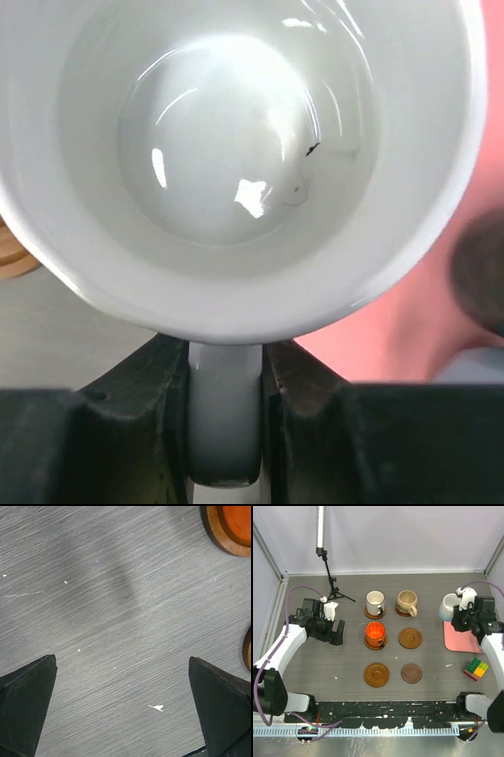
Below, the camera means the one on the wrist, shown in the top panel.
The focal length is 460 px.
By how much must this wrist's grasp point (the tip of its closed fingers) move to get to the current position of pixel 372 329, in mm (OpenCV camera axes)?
(87, 31, 152)

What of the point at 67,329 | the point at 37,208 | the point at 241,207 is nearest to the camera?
the point at 37,208

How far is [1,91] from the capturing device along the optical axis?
0.079 metres

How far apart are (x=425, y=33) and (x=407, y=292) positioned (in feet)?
0.764

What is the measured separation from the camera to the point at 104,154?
0.118 metres

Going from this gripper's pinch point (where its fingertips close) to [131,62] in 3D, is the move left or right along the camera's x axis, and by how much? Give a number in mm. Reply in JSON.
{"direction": "left", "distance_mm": 24}

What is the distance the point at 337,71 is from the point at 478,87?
1.82 inches

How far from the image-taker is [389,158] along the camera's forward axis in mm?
105

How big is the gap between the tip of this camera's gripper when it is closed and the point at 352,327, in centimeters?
17.1

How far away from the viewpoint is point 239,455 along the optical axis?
0.319 ft

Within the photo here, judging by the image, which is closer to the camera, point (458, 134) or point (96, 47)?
point (458, 134)

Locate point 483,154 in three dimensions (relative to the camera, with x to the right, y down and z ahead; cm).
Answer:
(15.1, -6.4, 30.2)

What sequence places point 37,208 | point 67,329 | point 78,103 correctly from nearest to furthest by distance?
point 37,208 → point 78,103 → point 67,329

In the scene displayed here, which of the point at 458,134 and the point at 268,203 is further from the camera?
the point at 268,203

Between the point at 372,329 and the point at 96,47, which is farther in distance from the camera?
the point at 372,329

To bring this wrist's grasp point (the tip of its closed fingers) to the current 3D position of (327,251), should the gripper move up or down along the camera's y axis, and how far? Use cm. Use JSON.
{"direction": "up", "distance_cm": 2.0}

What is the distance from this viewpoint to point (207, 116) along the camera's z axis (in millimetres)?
132

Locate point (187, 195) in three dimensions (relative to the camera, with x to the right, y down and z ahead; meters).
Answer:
(-0.019, -0.016, 0.131)

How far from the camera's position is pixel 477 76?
81 mm

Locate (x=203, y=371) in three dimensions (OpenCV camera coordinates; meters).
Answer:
(-0.011, 0.027, 0.100)

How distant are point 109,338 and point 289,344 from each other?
0.222 metres

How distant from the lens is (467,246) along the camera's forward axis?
278mm

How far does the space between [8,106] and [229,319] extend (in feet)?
0.184

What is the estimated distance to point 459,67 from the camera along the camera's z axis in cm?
8.4

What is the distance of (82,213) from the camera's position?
0.096 meters

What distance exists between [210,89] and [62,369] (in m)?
0.236

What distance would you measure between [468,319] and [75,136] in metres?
0.280
